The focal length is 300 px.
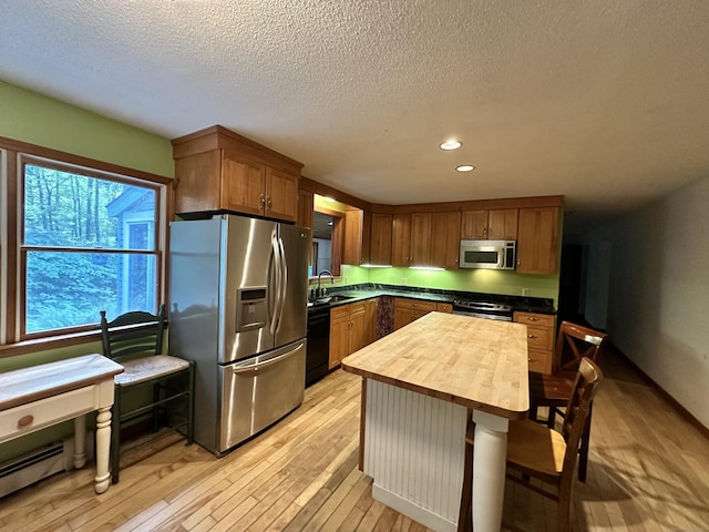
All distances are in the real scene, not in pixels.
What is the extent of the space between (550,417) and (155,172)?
3597 millimetres

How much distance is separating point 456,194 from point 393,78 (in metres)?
2.92

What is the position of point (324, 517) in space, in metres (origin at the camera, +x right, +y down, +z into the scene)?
(-0.17, 1.43, 1.73)

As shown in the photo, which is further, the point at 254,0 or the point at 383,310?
the point at 383,310

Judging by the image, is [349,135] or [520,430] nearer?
[520,430]

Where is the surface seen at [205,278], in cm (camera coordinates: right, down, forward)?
(-111, 9, 226)

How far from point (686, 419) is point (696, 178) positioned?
2.37 m

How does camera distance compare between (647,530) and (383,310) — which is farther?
(383,310)

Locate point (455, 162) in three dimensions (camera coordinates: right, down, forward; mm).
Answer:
(931, -952, 2787)

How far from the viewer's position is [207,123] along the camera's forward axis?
2.15 meters

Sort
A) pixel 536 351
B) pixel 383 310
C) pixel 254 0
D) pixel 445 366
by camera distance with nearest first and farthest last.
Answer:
1. pixel 254 0
2. pixel 445 366
3. pixel 536 351
4. pixel 383 310

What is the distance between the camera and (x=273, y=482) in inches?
78.2

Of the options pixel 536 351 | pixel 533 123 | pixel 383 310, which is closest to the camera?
pixel 533 123

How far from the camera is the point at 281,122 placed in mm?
2080

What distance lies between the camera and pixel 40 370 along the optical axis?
70.9 inches

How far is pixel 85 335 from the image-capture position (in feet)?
7.02

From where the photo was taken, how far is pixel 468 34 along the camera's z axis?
1211mm

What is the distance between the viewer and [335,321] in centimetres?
375

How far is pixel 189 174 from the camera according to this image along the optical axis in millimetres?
2457

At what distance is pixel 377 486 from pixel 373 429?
354mm

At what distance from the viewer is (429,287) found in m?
5.31

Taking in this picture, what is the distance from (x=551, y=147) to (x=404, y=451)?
2391 mm

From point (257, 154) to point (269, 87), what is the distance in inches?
36.8
